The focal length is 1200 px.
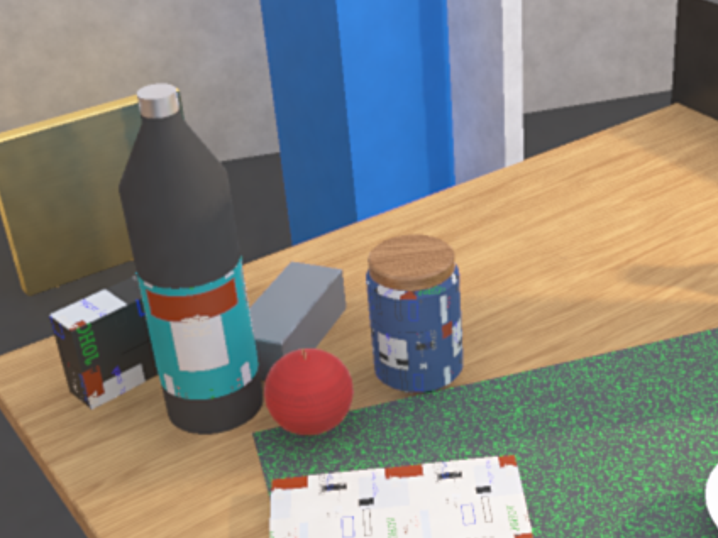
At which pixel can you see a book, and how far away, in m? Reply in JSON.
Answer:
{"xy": [398, 535], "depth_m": 0.940}

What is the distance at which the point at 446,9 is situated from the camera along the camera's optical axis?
2333 mm

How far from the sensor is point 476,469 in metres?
0.997

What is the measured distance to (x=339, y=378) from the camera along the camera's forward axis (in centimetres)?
104.4

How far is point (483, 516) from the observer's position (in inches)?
37.32

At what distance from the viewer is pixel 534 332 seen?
1180 mm

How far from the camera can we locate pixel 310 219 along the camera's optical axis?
8.621 ft

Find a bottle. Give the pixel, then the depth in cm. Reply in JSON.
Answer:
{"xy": [190, 271], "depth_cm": 100.1}

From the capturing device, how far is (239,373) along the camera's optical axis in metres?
1.070

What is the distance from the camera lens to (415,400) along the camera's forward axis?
110.3 centimetres

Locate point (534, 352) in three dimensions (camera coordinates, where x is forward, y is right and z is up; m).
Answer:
(1.151, 0.169, -0.081)

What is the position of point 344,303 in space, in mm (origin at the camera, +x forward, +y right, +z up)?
(1237, -14, -36)
